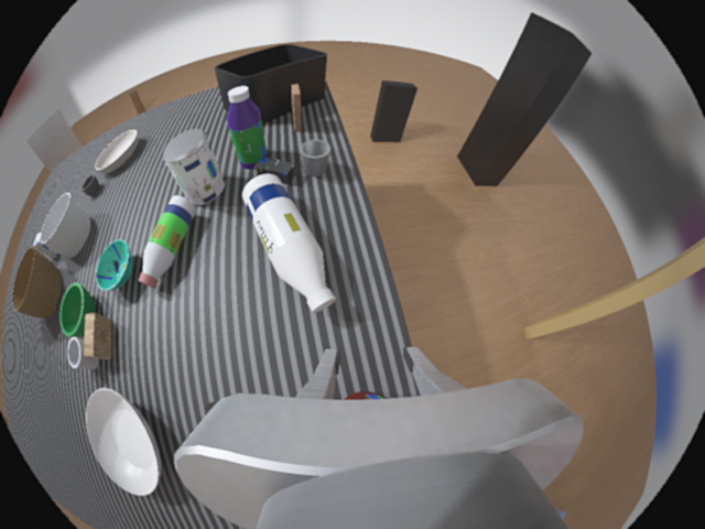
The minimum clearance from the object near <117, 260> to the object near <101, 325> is 0.039 m.
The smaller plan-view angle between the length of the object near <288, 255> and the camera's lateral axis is 58 degrees.
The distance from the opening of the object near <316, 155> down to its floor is 0.043 m.
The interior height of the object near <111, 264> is 0.034 m.
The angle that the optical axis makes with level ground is 65 degrees.
